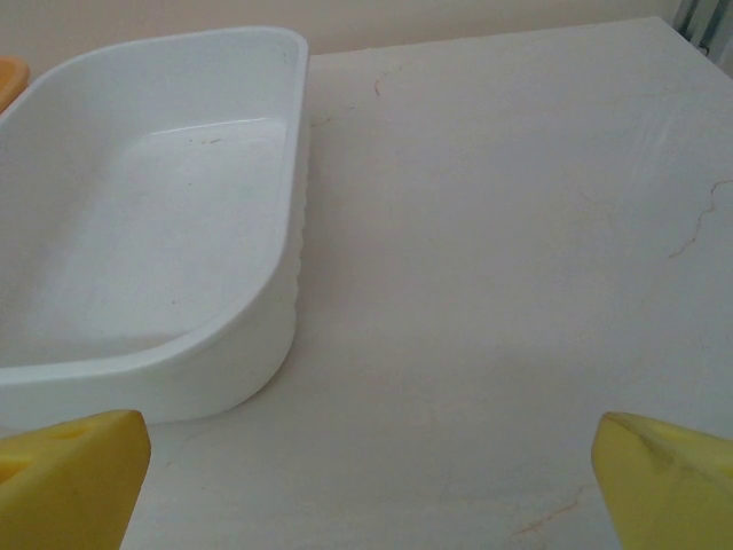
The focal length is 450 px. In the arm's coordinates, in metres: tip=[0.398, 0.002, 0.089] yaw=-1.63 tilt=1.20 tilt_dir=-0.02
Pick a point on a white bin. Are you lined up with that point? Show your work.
White bin: pixel (150, 219)
Going straight down, the gripper lands at: (390, 525)
Gap right in the image ~ -0.136 m
Gap up in the image ~ 0.163 m
Image right, in the arm's axes = (cos(yaw), sin(yaw)) = (cos(-1.63), sin(-1.63)) = (-0.059, -0.998)
Image up, in the arm's axes = (-sin(yaw), cos(yaw)) = (0.998, -0.059)
Move = gap right * image right + gap up * image up = -0.136 * (-0.059, -0.998) + 0.163 * (0.998, -0.059) = (0.171, 0.126) m
New position = tip + move = (0.398, 0.002) + (0.171, 0.126) = (0.569, 0.128) m
Length of the move = sqrt(0.171**2 + 0.126**2) = 0.212 m
Lined up (within 0.02 m)? 0.212 >= 0.02, so no
